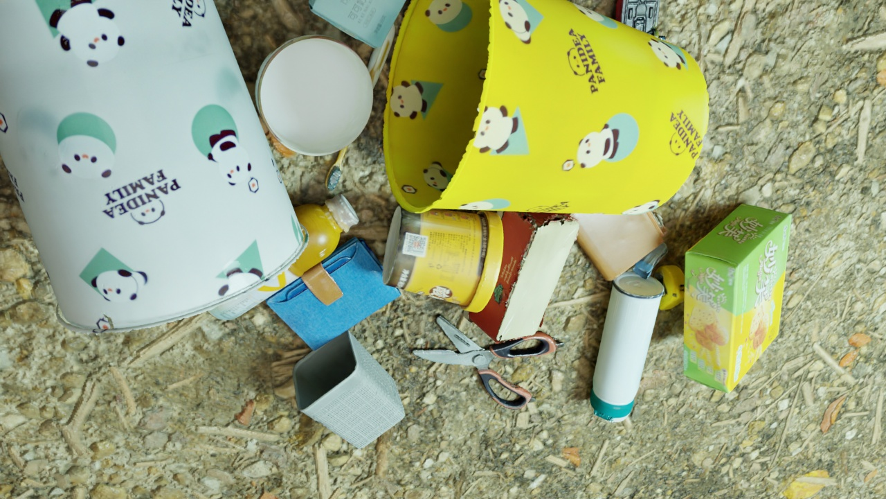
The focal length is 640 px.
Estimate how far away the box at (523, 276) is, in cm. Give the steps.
Opposite edges: (543, 214), (501, 342)
Actual span across the view: about 16.4 cm
Span in the image = sqrt((543 - 501)^2 + (342 - 214)^2) = 135 px
Depth = focal length * actual span / span in the image = 640 * 16.4 / 135 = 77.7 cm
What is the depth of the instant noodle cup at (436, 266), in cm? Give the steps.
Opposite edges: (383, 260), (501, 260)
Actual span across the view: about 13.5 cm
Span in the image = 501 - 383 = 118 px
Depth = focal length * actual span / span in the image = 640 * 13.5 / 118 = 73.2 cm
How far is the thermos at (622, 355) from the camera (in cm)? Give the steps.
Opposite edges: (640, 276), (604, 419)
Actual span across the view: about 20.9 cm
Span in the image = sqrt((640 - 604)^2 + (419 - 276)^2) = 147 px
Depth = focal length * actual span / span in the image = 640 * 20.9 / 147 = 91.0 cm
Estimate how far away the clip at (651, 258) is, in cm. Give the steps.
Opposite edges: (663, 242), (639, 275)
Actual span across the view: about 5.6 cm
Span in the image = sqrt((663 - 639)^2 + (275 - 242)^2) = 41 px
Depth = focal length * actual span / span in the image = 640 * 5.6 / 41 = 87.4 cm
